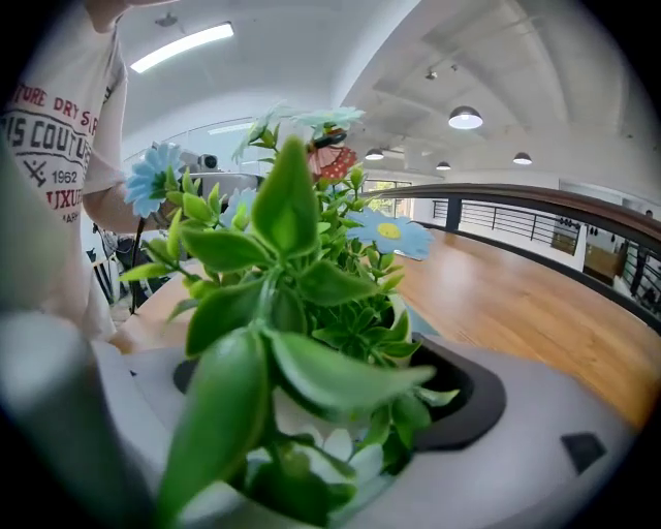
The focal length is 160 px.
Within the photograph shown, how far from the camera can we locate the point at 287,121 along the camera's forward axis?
80.29 inches

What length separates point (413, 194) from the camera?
88.4 cm

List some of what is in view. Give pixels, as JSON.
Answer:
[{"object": "potted flower", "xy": [272, 340]}]

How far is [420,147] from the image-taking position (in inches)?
174.65
